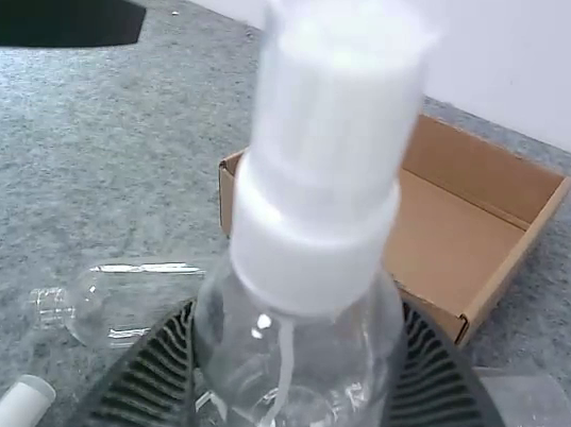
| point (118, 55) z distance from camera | 20.0 inches |
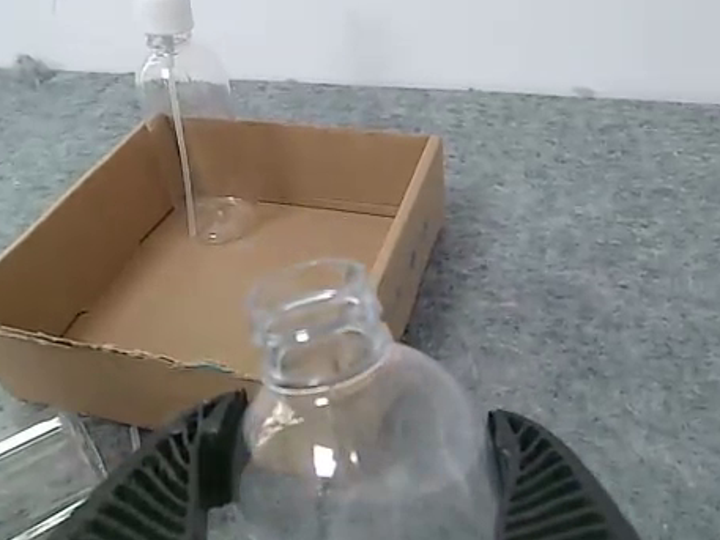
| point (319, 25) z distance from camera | 18.8 inches |
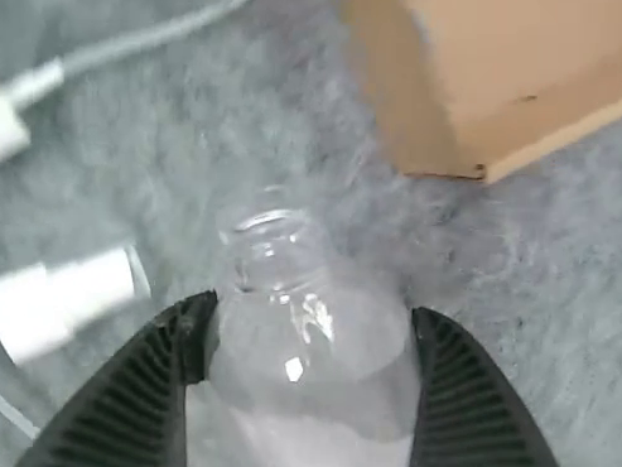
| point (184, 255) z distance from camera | 7.6 inches |
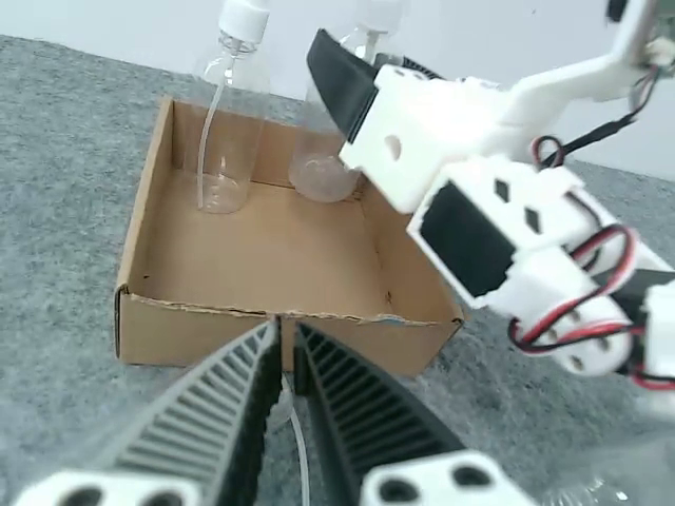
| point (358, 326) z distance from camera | 9.9 inches |
